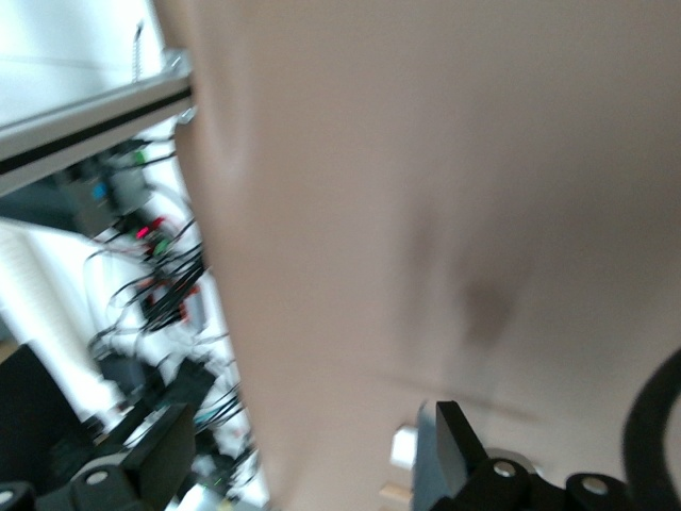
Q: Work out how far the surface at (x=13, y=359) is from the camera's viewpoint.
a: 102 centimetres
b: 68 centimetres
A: b
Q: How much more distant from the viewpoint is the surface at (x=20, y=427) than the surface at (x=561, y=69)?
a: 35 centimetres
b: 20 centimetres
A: a
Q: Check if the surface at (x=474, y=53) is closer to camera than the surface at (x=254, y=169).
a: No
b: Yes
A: b
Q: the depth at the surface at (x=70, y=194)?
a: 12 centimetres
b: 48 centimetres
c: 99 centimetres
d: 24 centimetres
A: b
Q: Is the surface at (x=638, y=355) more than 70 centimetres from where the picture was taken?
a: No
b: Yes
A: a
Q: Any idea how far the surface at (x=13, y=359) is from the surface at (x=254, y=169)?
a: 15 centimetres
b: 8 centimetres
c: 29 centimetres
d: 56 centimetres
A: d
